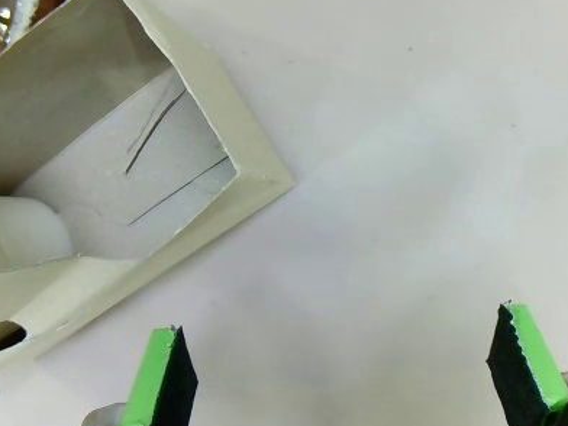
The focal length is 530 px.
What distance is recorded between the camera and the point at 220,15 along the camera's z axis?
250 millimetres

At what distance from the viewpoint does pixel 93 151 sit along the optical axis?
26.0 cm

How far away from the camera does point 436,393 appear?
225 millimetres

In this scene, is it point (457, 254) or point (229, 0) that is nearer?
point (457, 254)

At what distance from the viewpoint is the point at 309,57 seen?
0.24 metres

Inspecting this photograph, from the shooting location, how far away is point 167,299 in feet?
0.82

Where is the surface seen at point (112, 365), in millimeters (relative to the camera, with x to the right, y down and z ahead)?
(-89, 79, 255)

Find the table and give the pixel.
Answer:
(500,64)

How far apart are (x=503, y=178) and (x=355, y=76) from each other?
0.272 ft

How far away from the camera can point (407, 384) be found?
0.23 metres

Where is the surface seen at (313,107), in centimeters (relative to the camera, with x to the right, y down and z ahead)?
(1.4, -4.9, 24.0)

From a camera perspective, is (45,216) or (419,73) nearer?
(419,73)

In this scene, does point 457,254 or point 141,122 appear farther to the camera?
point 141,122

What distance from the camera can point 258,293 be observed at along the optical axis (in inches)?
9.52

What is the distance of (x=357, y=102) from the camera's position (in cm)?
23.6

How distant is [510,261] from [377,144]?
0.265 feet

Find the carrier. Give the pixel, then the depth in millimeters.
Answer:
(94, 122), 258 millimeters

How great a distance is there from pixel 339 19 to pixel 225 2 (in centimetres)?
5.9

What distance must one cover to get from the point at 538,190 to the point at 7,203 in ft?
0.83
